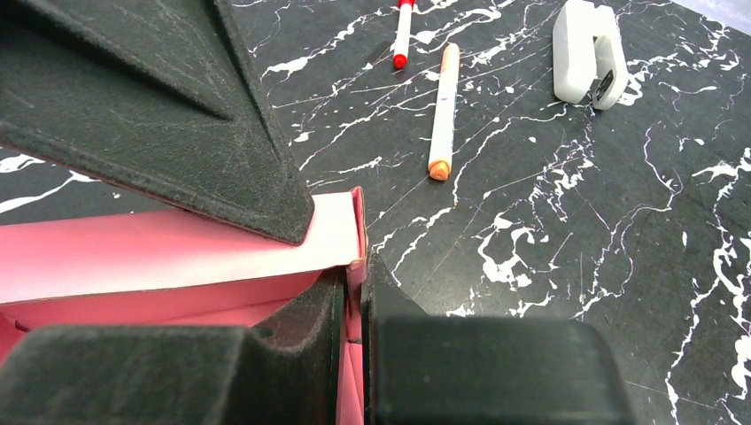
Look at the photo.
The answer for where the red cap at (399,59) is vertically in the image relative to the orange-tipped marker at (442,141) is up.
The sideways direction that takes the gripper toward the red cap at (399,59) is right.
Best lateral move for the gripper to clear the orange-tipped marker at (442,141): left.
